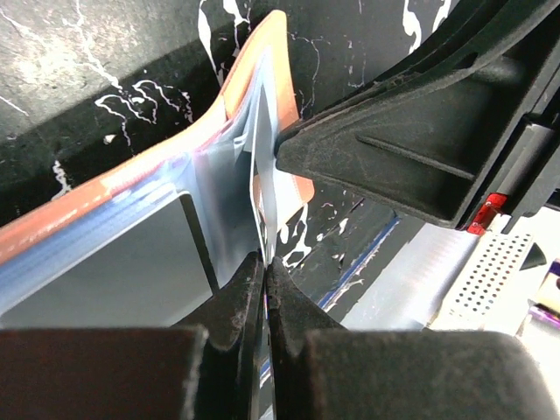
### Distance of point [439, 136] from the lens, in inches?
6.0 in, roughly.

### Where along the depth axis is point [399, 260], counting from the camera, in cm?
Depth: 42.0 cm.

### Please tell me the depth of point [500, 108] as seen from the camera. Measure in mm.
Depth: 141 mm.

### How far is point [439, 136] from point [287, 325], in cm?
approx 11.1 cm

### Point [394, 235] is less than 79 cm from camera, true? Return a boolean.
True

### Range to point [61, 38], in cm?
Approximately 9.8 cm.

